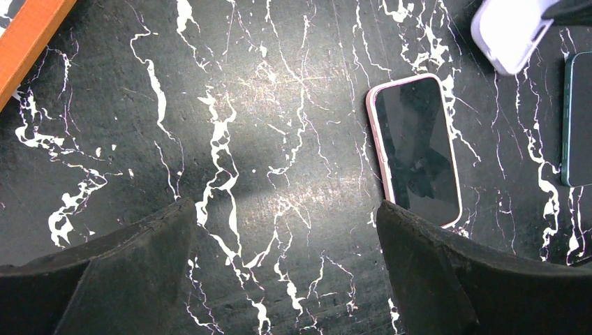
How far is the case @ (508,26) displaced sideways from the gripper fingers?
Just about 21.7 cm right.
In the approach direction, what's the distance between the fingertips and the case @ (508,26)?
Still 21.5 cm.
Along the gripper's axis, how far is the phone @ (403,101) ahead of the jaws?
14.1 cm more.
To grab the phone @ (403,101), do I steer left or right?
Should be right.
